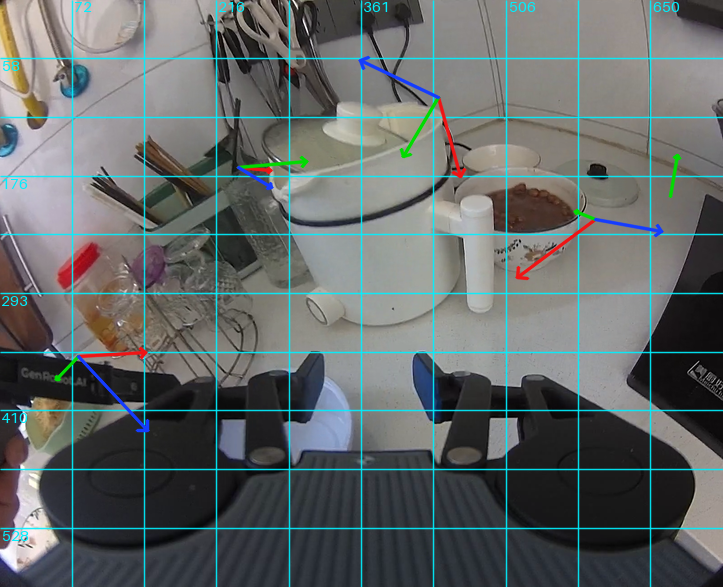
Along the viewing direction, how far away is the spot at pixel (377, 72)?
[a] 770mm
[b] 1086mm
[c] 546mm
[c] 546mm
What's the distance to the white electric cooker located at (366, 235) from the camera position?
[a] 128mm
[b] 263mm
[b] 263mm
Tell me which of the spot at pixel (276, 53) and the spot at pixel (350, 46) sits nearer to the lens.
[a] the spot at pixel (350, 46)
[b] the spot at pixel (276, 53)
[b] the spot at pixel (276, 53)
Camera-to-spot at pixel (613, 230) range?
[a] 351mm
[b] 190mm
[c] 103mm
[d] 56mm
[a] 351mm
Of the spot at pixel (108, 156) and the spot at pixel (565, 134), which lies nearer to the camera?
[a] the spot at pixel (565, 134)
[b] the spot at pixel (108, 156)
[b] the spot at pixel (108, 156)
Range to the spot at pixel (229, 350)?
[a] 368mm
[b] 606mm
[a] 368mm
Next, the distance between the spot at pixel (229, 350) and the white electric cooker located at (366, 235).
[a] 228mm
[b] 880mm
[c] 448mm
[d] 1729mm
[a] 228mm
